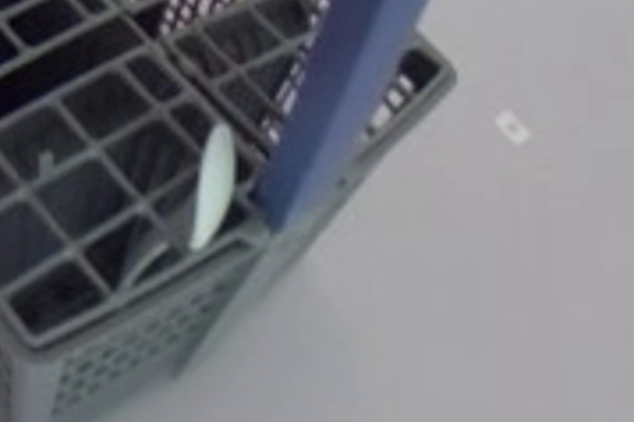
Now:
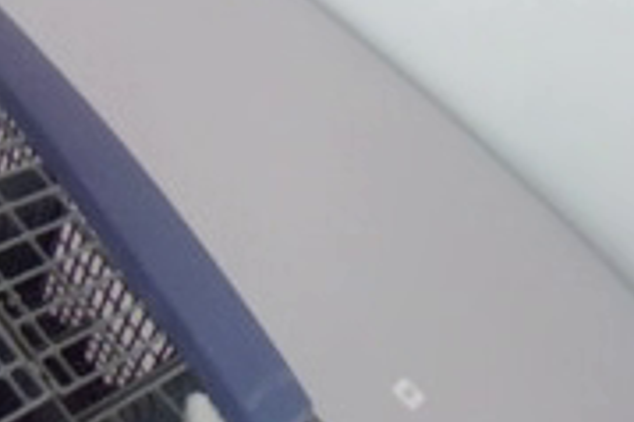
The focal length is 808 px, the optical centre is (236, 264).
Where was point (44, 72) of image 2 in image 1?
out of view
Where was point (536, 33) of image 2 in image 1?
out of view
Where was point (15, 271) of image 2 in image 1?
out of view
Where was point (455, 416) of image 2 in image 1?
[568, 163]
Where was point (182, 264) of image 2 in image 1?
out of view
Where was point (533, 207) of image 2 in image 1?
out of view
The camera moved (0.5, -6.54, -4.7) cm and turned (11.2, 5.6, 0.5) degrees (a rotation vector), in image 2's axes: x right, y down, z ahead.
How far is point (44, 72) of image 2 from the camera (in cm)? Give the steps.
Same point in image 1: out of view, so can't triangulate
Estimated depth ≈ 19.3 cm
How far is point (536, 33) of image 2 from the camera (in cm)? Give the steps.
Same point in image 1: out of view, so can't triangulate
Estimated depth ≈ 59.7 cm
